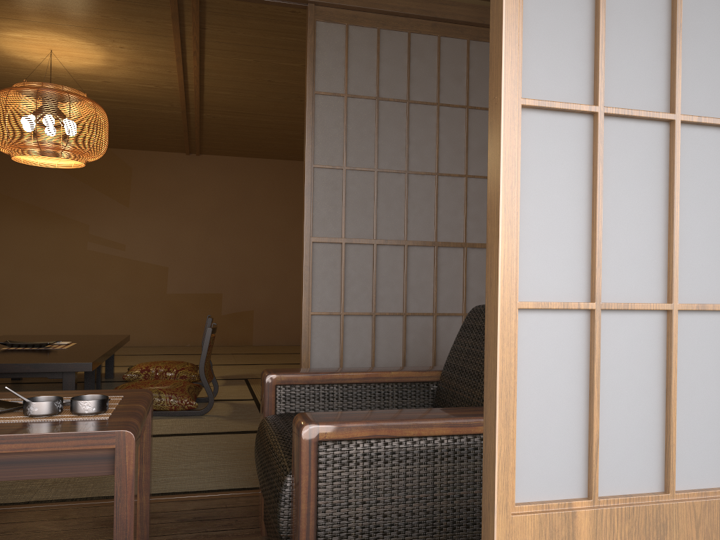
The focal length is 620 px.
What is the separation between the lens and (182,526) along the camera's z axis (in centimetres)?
209

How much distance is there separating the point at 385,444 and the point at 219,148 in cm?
693

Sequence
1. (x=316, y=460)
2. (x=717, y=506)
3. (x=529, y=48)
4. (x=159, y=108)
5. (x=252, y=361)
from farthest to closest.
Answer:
(x=252, y=361), (x=159, y=108), (x=529, y=48), (x=316, y=460), (x=717, y=506)

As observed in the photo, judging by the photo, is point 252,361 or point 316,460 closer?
point 316,460

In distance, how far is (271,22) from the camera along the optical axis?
13.1 ft

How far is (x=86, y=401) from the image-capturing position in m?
1.45

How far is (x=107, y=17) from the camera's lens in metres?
3.98

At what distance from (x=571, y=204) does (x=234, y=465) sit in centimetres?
220

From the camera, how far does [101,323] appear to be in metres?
7.82

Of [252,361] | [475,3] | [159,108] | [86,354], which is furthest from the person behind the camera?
[252,361]

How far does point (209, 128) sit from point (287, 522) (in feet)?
19.6

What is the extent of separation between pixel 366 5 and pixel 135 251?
6171 mm

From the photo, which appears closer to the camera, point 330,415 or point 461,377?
point 330,415

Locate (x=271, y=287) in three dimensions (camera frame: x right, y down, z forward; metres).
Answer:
(-1.18, 0.06, 8.35)

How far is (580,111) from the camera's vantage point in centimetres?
90

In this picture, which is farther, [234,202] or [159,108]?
[234,202]

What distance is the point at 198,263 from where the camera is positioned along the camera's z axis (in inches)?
320

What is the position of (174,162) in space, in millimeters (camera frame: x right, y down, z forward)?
(-2400, -1554, 8046)

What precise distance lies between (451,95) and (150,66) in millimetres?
2502

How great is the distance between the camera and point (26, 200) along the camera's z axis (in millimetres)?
7609

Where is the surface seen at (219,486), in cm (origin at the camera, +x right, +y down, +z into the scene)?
(-56, 82, 250)

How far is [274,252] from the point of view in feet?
27.4

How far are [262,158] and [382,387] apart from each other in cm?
667
